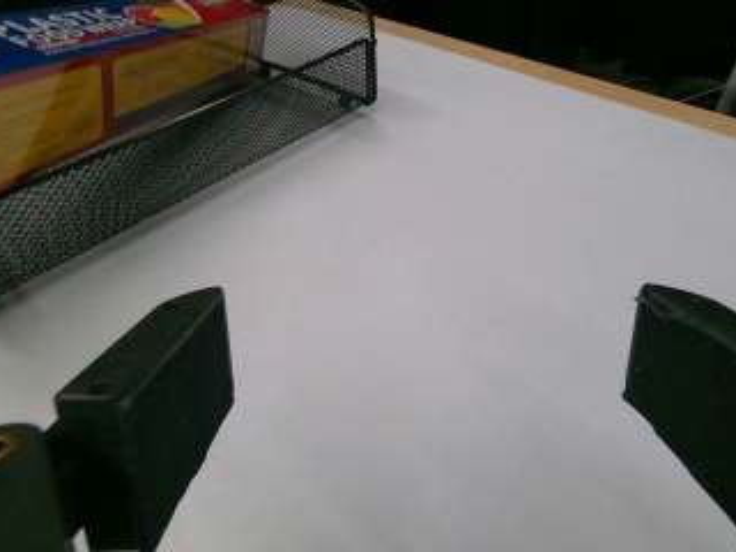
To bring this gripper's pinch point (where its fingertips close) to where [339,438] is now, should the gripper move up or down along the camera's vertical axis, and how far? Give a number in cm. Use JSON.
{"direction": "down", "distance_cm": 5.8}

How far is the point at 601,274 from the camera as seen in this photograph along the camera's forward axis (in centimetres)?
26.0

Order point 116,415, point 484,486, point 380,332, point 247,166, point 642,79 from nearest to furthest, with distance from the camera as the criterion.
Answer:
point 116,415 < point 484,486 < point 380,332 < point 247,166 < point 642,79

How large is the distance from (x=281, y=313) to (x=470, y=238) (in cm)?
11.5

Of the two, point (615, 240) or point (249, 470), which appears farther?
point (615, 240)

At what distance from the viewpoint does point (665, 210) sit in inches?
11.58

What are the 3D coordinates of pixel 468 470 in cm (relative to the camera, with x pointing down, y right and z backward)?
(7.5, 3.9, -19.1)

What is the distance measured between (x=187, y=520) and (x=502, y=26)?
180.4 centimetres

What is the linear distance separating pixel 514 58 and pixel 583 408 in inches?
16.46

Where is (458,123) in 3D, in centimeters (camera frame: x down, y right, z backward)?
(-11.8, 7.0, -38.3)

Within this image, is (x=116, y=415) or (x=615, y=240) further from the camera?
(x=615, y=240)

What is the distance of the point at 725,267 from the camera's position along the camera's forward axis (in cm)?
25.8

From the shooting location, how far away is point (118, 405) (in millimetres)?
63

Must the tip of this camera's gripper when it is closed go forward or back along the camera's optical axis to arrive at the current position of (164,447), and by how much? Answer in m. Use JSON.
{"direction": "back", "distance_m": 0.040}

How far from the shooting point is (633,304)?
0.804 ft

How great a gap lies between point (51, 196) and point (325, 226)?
141mm

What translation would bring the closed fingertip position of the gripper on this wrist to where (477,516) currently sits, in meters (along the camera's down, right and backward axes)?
(0.079, 0.027, -0.067)

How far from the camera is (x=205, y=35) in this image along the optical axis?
335 mm

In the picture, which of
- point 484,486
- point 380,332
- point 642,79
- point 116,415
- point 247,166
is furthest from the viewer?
point 642,79

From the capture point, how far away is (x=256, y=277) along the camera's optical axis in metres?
0.274

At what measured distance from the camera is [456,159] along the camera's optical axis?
0.347m

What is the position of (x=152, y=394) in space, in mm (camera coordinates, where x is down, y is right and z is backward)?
(16, -30, -69)

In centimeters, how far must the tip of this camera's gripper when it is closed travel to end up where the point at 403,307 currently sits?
14.1

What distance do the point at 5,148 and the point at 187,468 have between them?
22.8 centimetres

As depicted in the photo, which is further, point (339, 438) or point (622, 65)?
point (622, 65)

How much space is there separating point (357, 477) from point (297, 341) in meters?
0.073

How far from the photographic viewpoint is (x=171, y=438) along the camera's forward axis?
0.243ft
